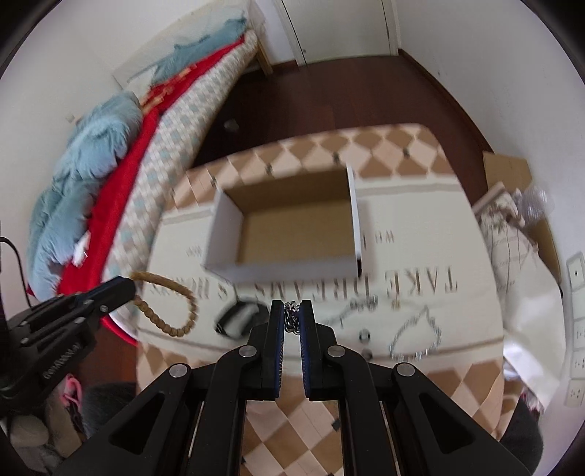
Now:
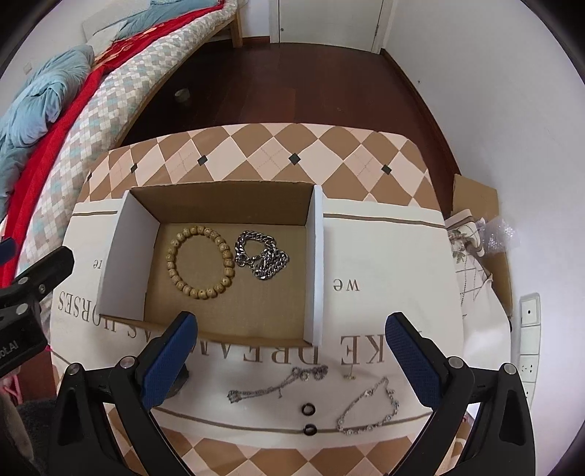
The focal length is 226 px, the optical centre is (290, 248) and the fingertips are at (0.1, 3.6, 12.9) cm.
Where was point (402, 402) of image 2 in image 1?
[443, 330]
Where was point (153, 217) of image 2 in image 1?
[238, 209]
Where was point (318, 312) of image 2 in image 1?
[358, 244]
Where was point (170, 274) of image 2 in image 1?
[254, 246]
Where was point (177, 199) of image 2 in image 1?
[257, 191]
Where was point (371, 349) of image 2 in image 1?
[410, 282]
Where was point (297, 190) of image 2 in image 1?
[335, 171]
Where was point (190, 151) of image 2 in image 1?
[256, 162]
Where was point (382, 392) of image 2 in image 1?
[425, 320]
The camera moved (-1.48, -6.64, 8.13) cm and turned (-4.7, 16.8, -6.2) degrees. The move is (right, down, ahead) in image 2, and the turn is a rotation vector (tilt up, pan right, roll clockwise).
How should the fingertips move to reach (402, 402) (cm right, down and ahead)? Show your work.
Match in image 1: (443, 330)
Lens distortion: too large to triangulate
Estimated depth ~ 17.2 cm
Right of the camera ~ 11.5 cm
Down from the camera ~ 15.8 cm
From the fingertips = (right, down, depth) - fingertips = (11.5, 15.8, 17.2) - (0.1, 3.6, 12.9) = (11.4, 12.2, 4.3) cm
Would the fingertips close on that exact spot? no
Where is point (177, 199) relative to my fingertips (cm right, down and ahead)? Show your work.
Match in image 1: (257, 191)
Lens distortion: significant, but it mostly cancels in the depth
Corrected for the turn = (257, 191) rotated by (4.7, -16.8, 6.2) degrees = (191, 157)
Shift in y = 157 - 199 = -42 px
Pixels from centre = 157 - 248 = -91 px
Depth = (focal length * move down - pixels from centre * move ahead) / shift = (226 * (-6.64) - (-91) * 8.13) / (-42) = (-1500.64 - (-739.83)) / (-42) = -760.81 / (-42) = 18.1 cm
Right of the camera ~ -10.1 cm
Down from the camera ~ -4.4 cm
From the fingertips = (right, down, depth) - fingertips = (-10.1, -4.4, 18.1) - (0.1, 3.6, 12.9) = (-10.2, -8.0, 5.2) cm
Would the fingertips close on that exact spot? no
